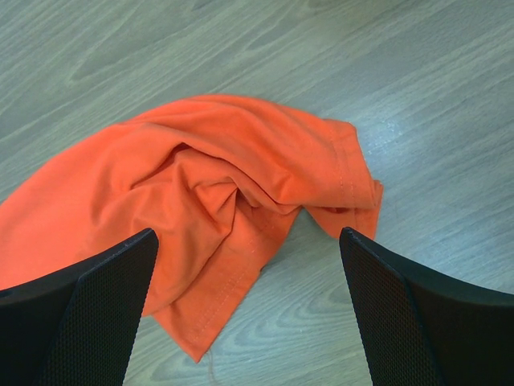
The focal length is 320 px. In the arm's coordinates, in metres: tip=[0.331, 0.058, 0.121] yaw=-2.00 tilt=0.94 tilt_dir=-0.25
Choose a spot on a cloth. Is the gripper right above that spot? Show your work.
Cloth: at (217, 172)
Spot straight below the gripper: (281, 226)
Offset right in the image: about -0.039 m
Offset up in the image: about 0.040 m
Image right, in the arm's axes = (cos(yaw), sin(yaw)) = (cos(-2.00), sin(-2.00)) = (-0.416, -0.909)
Image up, in the arm's axes = (-sin(yaw), cos(yaw)) = (0.909, -0.416)
Move = offset right * image right + offset up * image up = -0.039 * (-0.416, -0.909) + 0.040 * (0.909, -0.416) = (0.053, 0.019) m
New position = tip + move = (0.331, 0.058) + (0.053, 0.019) = (0.384, 0.077) m
Distance to move = sqrt(0.053^2 + 0.019^2) = 0.056 m
Lined up (within 0.02 m)? 0.056 >= 0.02, so no
